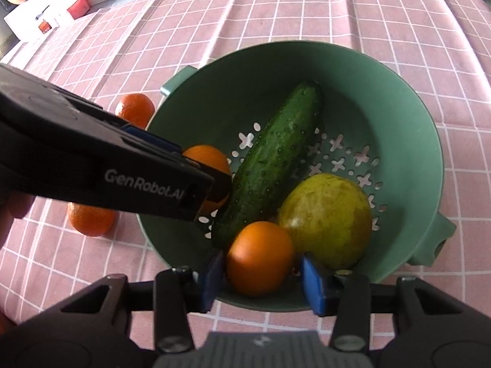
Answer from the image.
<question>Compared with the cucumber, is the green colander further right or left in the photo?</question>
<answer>right</answer>
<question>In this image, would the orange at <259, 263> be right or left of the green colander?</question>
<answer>left</answer>
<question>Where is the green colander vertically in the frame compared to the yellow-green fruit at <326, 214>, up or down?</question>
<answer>up</answer>
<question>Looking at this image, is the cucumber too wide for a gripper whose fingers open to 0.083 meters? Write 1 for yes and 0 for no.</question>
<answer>0</answer>
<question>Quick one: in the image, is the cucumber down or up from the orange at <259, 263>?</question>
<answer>up</answer>
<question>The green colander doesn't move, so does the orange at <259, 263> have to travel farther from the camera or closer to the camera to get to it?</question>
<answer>farther</answer>
